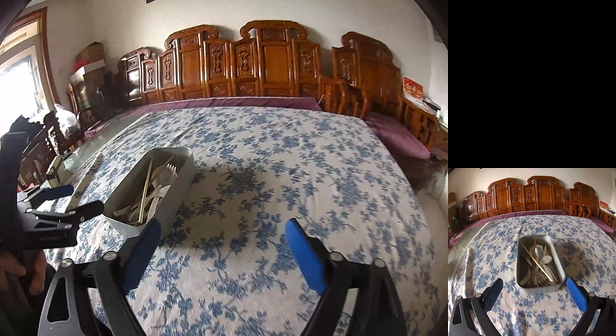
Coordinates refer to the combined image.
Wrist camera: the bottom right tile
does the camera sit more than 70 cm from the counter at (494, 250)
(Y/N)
N.

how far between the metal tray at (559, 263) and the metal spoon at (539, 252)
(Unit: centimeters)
9.1 cm.

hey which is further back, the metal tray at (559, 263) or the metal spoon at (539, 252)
The metal spoon.

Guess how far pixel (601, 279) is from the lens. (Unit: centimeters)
19.6 cm.

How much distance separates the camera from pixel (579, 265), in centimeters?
25.5 cm.

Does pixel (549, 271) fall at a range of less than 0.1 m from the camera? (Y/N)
N.

